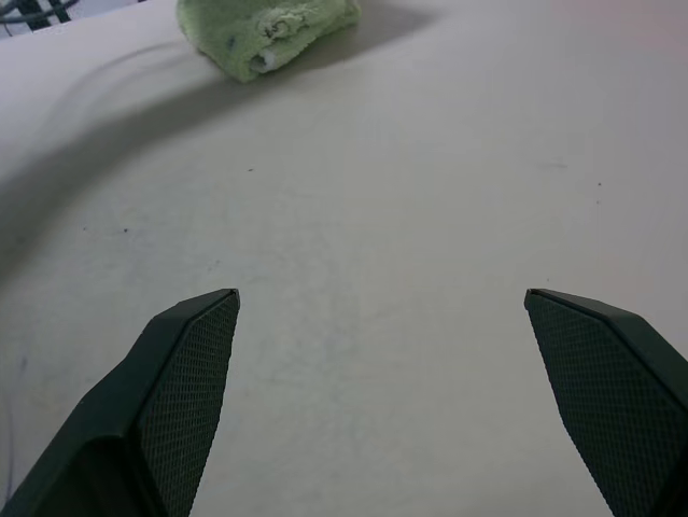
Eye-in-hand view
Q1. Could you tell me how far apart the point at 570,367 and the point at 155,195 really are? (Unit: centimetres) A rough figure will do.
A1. Around 26 cm.

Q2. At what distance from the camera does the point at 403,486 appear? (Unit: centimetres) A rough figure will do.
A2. It's 15 cm away.

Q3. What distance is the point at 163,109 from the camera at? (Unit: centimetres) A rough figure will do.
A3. That's 35 cm.

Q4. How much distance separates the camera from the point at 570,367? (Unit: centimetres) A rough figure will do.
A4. Around 9 cm.

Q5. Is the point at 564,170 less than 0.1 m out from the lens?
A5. No.

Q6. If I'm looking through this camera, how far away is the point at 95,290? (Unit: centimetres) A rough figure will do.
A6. 23 cm, roughly.

